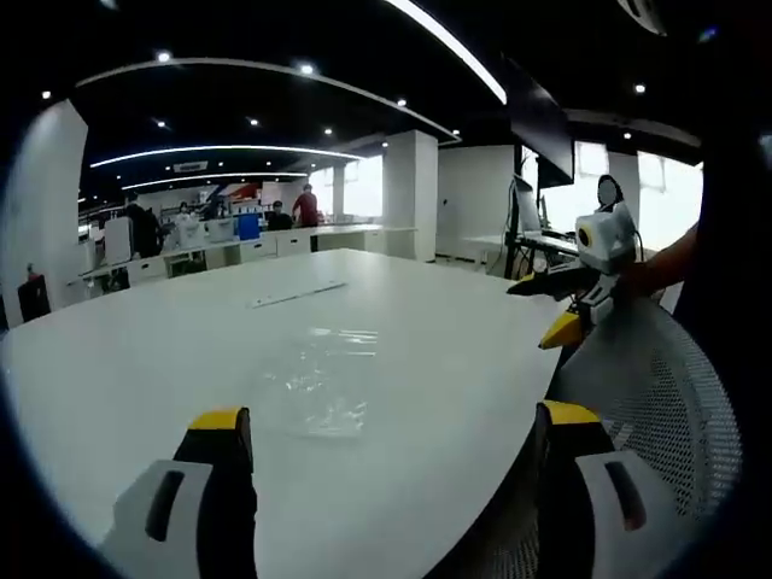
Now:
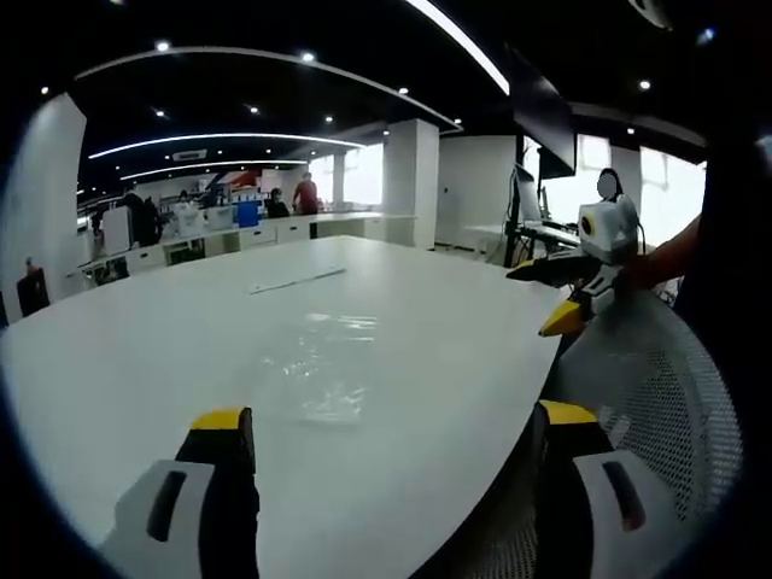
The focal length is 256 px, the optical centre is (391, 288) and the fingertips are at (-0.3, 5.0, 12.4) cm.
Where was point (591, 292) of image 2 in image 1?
[590, 302]
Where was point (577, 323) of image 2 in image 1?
[577, 334]
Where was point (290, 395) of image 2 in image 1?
[292, 409]
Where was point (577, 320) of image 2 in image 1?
[577, 331]
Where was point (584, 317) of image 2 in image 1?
[584, 328]
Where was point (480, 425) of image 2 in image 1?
[481, 438]
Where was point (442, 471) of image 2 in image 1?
[443, 483]
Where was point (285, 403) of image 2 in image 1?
[287, 418]
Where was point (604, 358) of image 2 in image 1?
[605, 368]
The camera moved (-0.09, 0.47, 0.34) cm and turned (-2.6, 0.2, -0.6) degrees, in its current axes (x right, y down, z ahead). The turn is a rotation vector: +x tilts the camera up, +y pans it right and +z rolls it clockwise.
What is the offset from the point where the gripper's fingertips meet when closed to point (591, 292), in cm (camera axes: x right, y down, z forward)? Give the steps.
In image 1: (590, 302)
Lens distortion: too large to triangulate
Estimated depth: about 21.1 cm
Right of the camera: about 21.2 cm
Down from the camera: about 0.4 cm
From the fingertips = (right, down, depth) - fingertips = (21.2, 0.4, 21.1) - (-0.3, 5.0, 12.4) = (21.5, -4.6, 8.7) cm
Between the fingers? no
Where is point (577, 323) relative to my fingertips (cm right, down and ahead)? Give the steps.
In image 1: (577, 334)
Lens distortion: too large to triangulate
Estimated depth: about 21.2 cm
Right of the camera: about 19.2 cm
Down from the camera: about 3.6 cm
From the fingertips = (right, down, depth) - fingertips = (19.2, 3.6, 21.2) - (-0.3, 5.0, 12.4) = (19.5, -1.4, 8.8) cm
Between the fingers? no
